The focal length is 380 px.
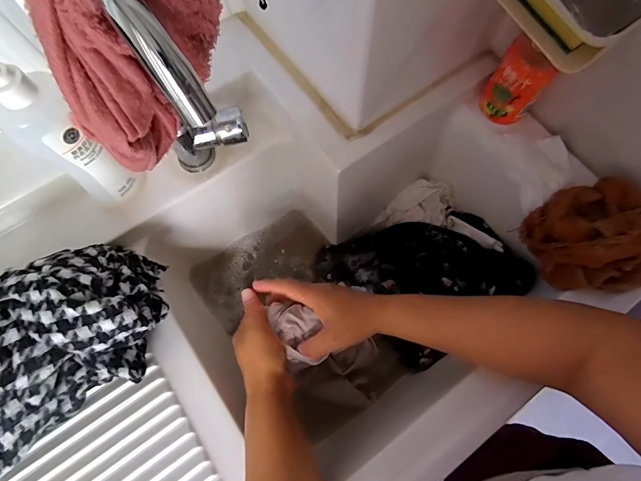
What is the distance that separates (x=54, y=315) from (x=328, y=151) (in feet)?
1.06

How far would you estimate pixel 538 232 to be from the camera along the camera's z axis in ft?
1.50

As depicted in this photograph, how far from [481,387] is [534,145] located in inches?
11.71

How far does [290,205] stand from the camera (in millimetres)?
630

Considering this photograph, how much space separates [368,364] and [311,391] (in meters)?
0.09

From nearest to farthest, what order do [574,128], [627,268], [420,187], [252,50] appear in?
[627,268]
[574,128]
[252,50]
[420,187]

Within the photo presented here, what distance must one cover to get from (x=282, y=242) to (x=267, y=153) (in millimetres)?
161

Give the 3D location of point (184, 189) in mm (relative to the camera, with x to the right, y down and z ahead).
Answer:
(-174, -66, 497)

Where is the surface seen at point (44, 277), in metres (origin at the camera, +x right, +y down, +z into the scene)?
(-0.264, 0.035, 0.374)

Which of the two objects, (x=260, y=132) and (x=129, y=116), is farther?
(x=260, y=132)

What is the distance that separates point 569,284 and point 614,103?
20.5 cm

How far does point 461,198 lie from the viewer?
0.58 metres

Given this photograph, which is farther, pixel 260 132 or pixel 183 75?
pixel 260 132

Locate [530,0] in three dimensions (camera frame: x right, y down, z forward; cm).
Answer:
(19.0, -21.6, 33.6)

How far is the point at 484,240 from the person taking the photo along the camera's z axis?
542 mm

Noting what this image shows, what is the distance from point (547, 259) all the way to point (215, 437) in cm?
42.8

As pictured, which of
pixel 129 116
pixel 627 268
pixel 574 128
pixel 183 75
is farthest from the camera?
pixel 574 128

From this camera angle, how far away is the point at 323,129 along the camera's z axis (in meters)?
0.47

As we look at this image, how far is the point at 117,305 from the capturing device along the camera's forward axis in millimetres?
378

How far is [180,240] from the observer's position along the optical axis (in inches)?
21.55

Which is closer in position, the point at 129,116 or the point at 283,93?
the point at 129,116

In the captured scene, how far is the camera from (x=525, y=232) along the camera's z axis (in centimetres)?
47.4

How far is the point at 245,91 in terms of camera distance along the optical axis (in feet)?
1.68
